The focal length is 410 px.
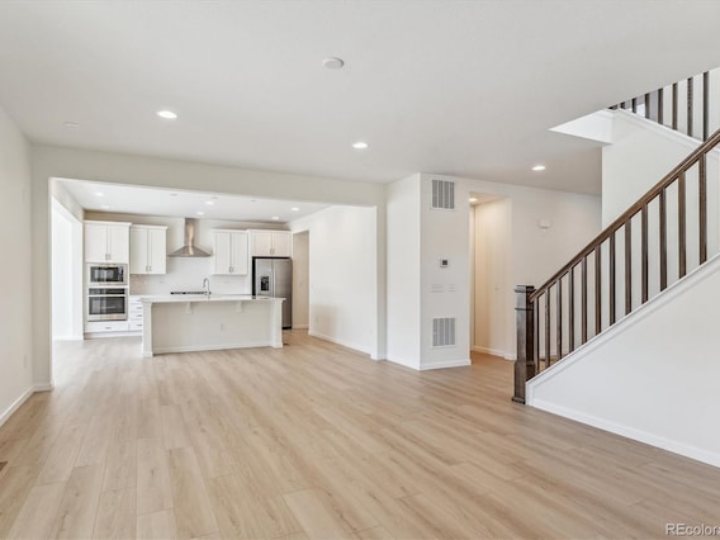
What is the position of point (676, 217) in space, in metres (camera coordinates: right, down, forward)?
(3.07, -0.51, 4.13)

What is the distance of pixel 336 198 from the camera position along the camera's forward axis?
6088mm

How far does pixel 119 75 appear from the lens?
113 inches

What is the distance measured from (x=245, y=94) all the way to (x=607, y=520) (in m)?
3.62

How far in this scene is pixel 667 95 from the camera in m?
4.51

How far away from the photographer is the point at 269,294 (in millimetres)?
10097

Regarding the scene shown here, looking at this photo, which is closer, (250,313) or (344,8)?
(344,8)

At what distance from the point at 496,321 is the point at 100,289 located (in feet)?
25.9

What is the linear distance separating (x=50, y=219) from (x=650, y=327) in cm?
594

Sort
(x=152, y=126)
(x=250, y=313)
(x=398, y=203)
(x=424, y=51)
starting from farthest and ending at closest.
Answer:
(x=250, y=313)
(x=398, y=203)
(x=152, y=126)
(x=424, y=51)

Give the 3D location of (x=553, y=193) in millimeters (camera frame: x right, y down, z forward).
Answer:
(3210, -1276, 6978)

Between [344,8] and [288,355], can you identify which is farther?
[288,355]

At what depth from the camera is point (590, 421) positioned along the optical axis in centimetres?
361

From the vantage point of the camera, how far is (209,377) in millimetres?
5115

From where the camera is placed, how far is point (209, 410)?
12.6 ft

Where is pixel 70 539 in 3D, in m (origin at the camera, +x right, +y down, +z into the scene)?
(-1.39, 1.30, 1.91)

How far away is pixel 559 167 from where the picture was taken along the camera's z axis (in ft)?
18.1

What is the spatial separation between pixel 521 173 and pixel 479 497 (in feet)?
15.0

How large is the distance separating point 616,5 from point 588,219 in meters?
5.72

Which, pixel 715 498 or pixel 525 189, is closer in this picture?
pixel 715 498

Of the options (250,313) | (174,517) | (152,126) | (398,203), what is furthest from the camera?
(250,313)

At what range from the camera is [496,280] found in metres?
6.85

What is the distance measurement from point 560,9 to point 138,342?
8.30 m
